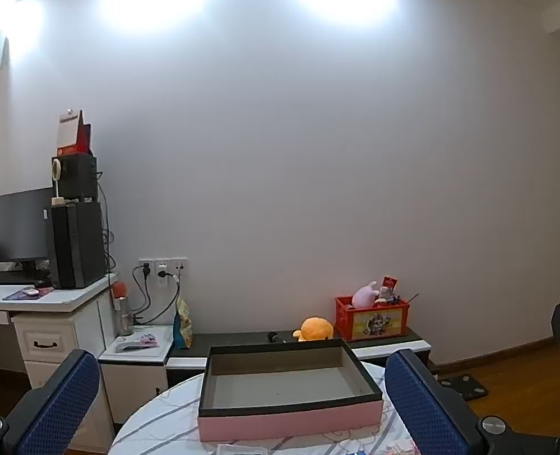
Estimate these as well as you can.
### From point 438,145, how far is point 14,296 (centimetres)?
222.4cm.

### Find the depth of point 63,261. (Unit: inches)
48.3in.

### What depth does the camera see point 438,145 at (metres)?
1.759m.

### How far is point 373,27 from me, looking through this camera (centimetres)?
168.6cm.

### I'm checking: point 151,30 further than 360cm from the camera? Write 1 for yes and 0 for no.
0

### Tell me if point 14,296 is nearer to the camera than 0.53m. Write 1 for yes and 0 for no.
0

